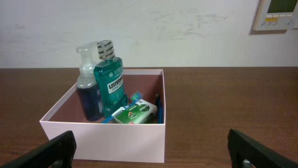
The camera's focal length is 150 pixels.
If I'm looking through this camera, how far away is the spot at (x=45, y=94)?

Depth: 47.2 cm.

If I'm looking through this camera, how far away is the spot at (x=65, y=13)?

Depth: 54.7 cm.

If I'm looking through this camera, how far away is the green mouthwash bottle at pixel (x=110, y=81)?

Depth: 31.3 cm.

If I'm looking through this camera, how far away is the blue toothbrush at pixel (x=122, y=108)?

Depth: 35.1 cm.

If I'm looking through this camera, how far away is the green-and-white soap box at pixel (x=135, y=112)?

Depth: 33.7 cm.

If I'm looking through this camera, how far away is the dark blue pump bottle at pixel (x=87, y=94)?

Depth: 31.7 cm.

